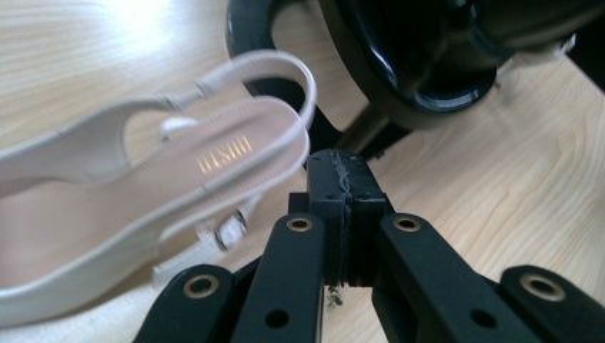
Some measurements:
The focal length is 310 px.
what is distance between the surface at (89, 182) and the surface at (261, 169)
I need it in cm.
about 10.1 cm
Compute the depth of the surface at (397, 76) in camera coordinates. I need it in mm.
about 147 mm
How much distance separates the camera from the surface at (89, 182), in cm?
about 16.9 cm
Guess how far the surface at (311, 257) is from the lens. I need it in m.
about 0.063 m
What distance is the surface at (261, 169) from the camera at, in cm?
about 14.6 cm
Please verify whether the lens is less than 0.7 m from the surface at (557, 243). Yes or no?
yes
